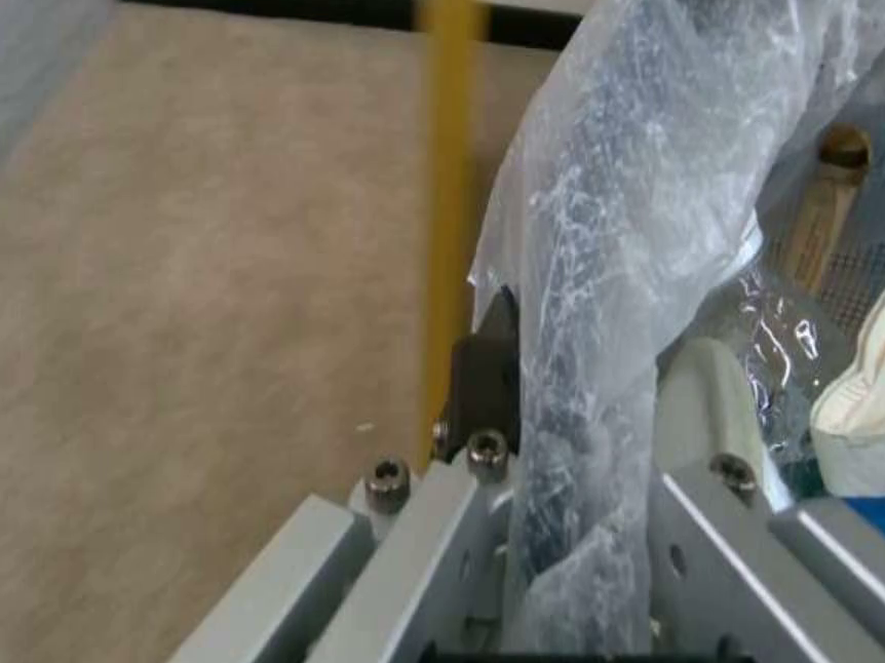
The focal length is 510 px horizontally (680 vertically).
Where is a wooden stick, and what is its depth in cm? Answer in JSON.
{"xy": [821, 203], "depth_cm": 18.7}
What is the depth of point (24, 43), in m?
0.728
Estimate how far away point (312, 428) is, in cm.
46.9
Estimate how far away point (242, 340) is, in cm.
50.9
